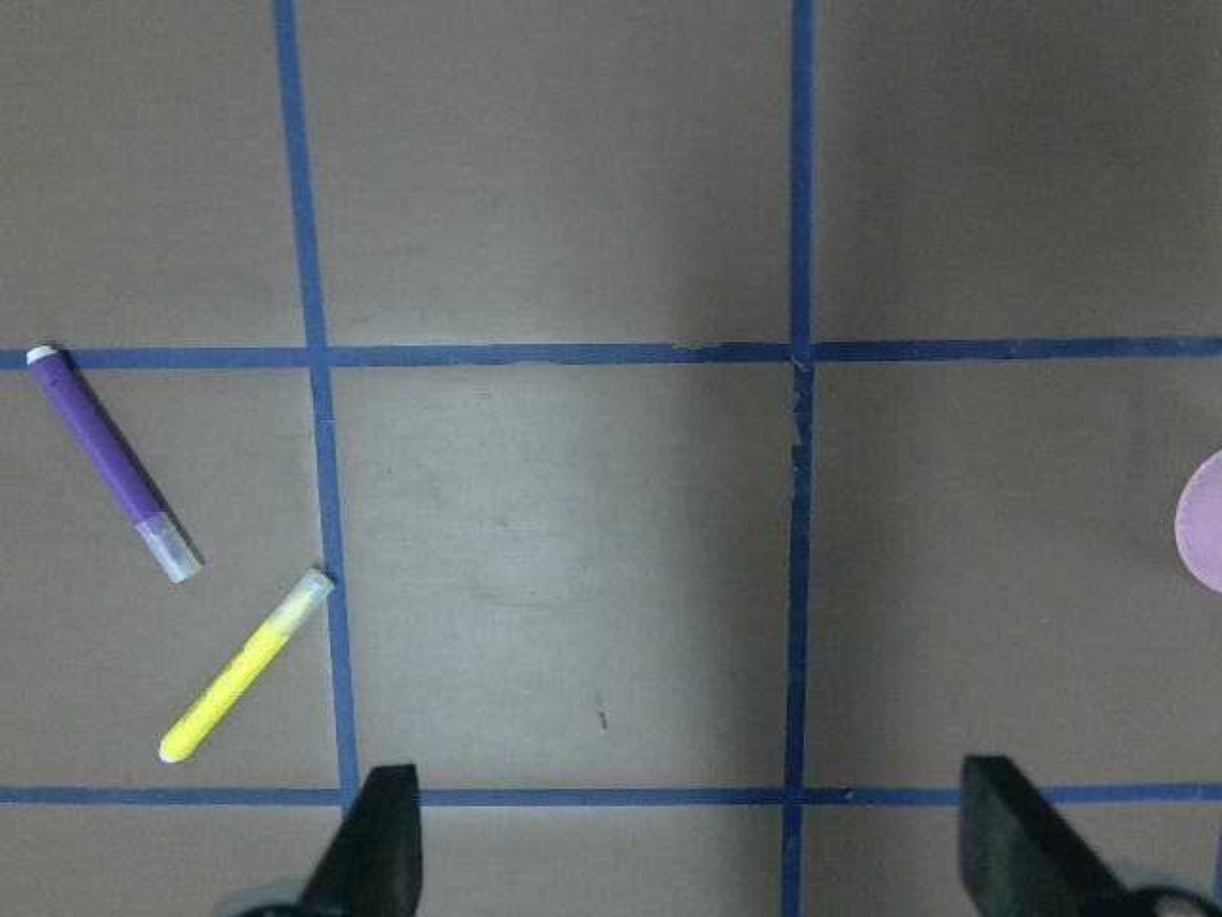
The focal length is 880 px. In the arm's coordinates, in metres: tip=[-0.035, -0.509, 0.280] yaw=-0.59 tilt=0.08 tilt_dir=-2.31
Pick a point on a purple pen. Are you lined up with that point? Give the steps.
Purple pen: at (44, 362)
Going straight down, the gripper lands at: (648, 471)
Offset right in the picture ~ -0.293 m
Offset up in the picture ~ 0.057 m
Picture right, in the arm's axes = (cos(yaw), sin(yaw)) = (cos(-0.59), sin(-0.59)) = (0.831, -0.556)
Picture up, in the arm's axes = (-sin(yaw), cos(yaw)) = (0.556, 0.831)
Move = offset right * picture right + offset up * picture up = -0.293 * (0.831, -0.556) + 0.057 * (0.556, 0.831) = (-0.212, 0.210) m
New position = tip + move = (-0.035, -0.509) + (-0.212, 0.210) = (-0.247, -0.299) m
Length of the move = sqrt((-0.212)**2 + 0.210**2) = 0.298 m
Lined up (within 0.02 m)? 0.298 >= 0.02, so no
